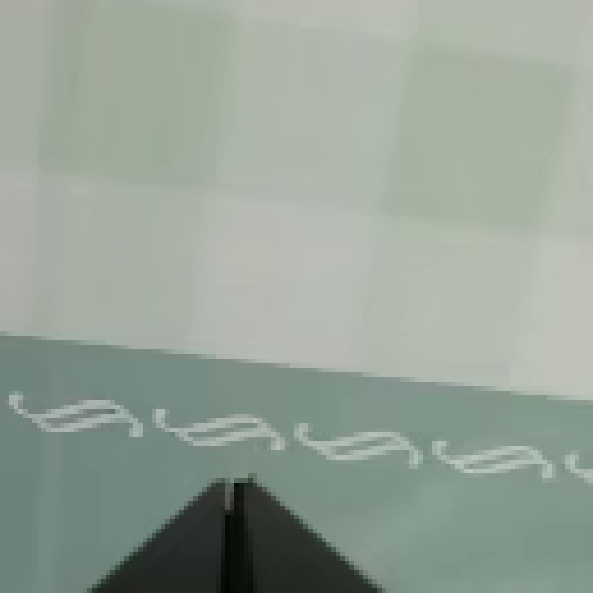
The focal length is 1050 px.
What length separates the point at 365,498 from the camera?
0.929ft

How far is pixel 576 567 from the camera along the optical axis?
300mm

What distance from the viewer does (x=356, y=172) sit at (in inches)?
9.95

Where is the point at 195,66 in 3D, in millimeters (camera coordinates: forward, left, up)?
(240, 23, 52)

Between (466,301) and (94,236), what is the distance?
0.094 metres

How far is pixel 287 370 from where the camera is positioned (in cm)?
26.8

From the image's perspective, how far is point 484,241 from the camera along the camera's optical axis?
0.263m

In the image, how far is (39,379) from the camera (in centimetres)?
25.9

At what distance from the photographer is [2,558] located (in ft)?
0.898

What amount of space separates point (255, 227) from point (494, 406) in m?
0.081

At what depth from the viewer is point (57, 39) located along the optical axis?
9.18 inches

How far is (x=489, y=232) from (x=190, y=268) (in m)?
0.074

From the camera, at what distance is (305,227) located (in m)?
0.256

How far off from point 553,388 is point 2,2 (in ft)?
0.547

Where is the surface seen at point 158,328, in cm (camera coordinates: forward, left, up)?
(25.9, 3.4, -0.8)

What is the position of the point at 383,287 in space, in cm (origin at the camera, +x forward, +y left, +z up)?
(26.4, -2.2, 0.2)

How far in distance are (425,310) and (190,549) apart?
124mm
